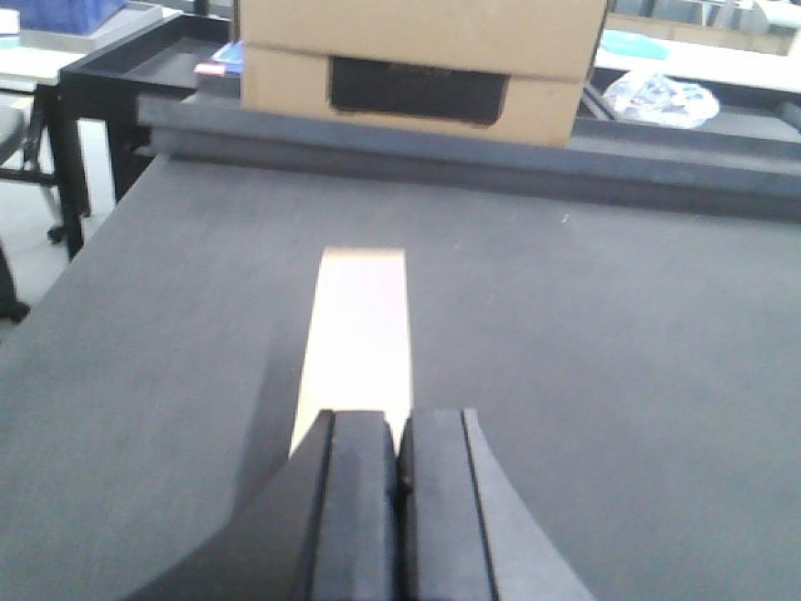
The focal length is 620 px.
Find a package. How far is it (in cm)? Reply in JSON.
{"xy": [362, 332], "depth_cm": 39.6}
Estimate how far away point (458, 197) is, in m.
0.87
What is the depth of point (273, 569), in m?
0.07
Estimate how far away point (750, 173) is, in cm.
88.4
